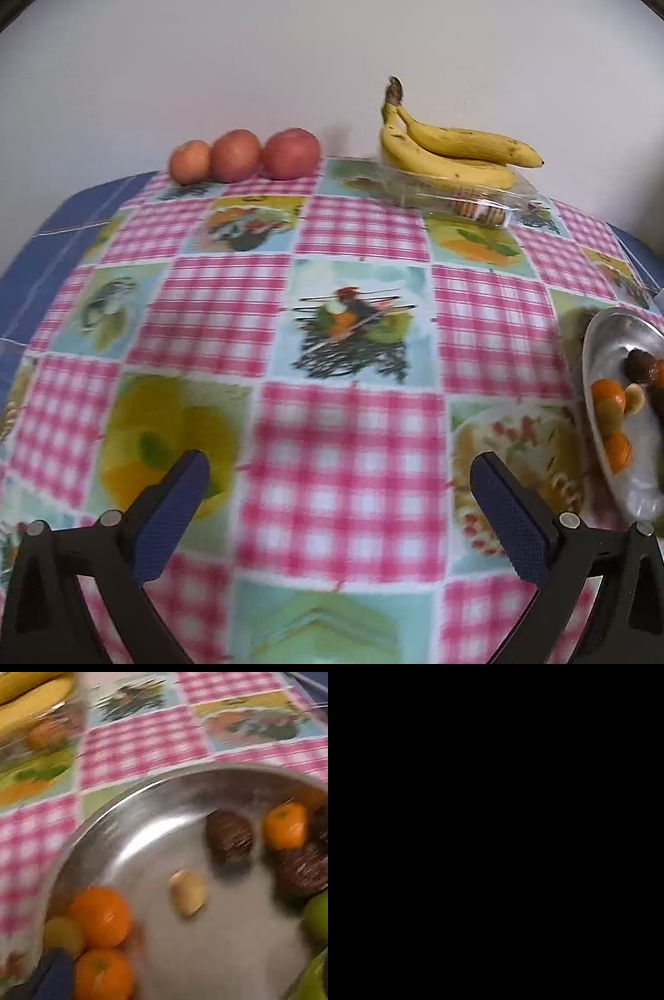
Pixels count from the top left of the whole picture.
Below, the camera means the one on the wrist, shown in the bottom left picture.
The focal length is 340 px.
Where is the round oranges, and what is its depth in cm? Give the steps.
Position in the image: (101, 914)
Edge pixels: (87, 888), (118, 945)
Size in pixels = sqrt((118 - 87)**2 + (945 - 888)**2) = 65 px
Physical size ~ 4.0 cm
Distance from the camera = focal length * physical size / size in pixels = 340 * 4.0 / 65 = 20.9 cm
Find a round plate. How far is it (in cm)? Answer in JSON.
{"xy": [142, 832], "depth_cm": 24.9}
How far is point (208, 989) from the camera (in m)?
0.190
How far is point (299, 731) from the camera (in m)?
0.302
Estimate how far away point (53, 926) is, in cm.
18.1
